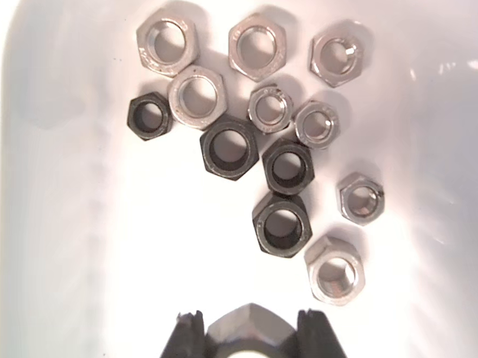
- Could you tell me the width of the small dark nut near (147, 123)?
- 19 mm
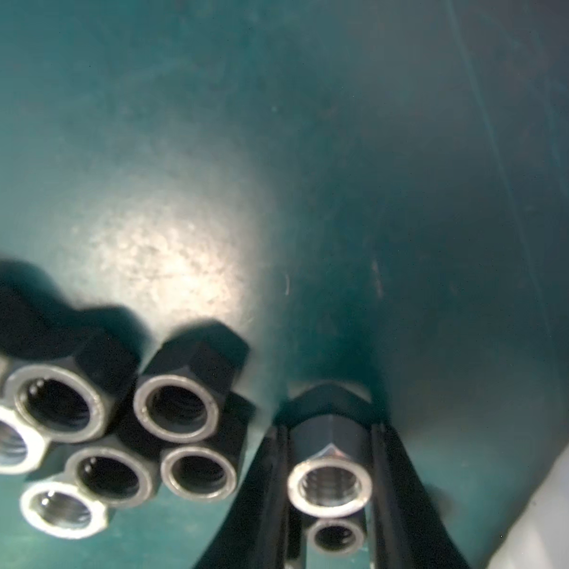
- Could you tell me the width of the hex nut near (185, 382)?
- 21 mm
